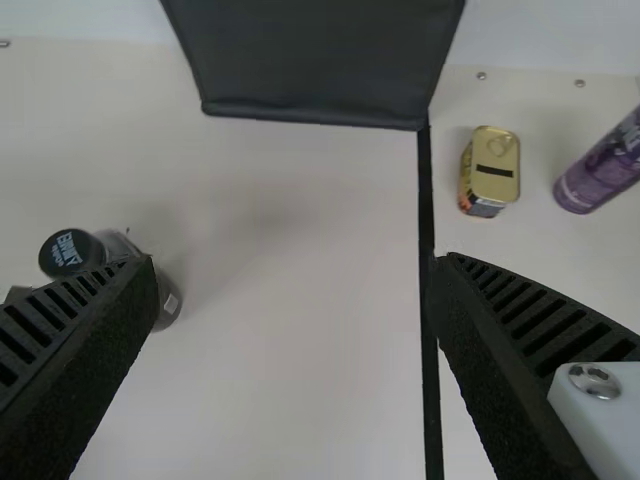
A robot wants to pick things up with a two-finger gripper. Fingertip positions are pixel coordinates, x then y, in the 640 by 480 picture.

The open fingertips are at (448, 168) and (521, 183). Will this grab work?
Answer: Yes

